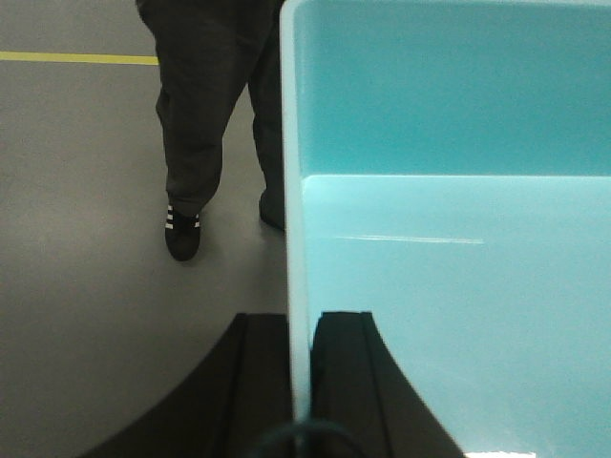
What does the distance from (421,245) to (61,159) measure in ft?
5.360

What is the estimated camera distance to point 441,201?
0.759 feet

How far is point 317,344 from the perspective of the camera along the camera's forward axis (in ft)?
0.319

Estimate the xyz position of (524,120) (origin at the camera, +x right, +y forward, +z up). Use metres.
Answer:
(0.110, 0.231, 0.043)

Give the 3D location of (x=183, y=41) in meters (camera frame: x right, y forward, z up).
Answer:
(-0.188, 0.793, 0.279)

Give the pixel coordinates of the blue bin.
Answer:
(449, 239)

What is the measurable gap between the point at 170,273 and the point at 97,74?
1.054 meters

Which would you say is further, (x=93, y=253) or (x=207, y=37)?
(x=93, y=253)

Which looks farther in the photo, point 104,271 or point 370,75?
point 104,271

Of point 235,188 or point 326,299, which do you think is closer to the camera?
point 326,299

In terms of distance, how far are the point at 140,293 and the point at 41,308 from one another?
0.248 m

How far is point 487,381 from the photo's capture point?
0.682ft

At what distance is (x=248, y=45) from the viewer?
840 mm

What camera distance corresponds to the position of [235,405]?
82 mm

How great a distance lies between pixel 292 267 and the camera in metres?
0.122

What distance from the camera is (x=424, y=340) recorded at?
21.6 centimetres

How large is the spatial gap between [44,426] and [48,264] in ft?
1.456

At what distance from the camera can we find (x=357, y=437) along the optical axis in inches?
2.87
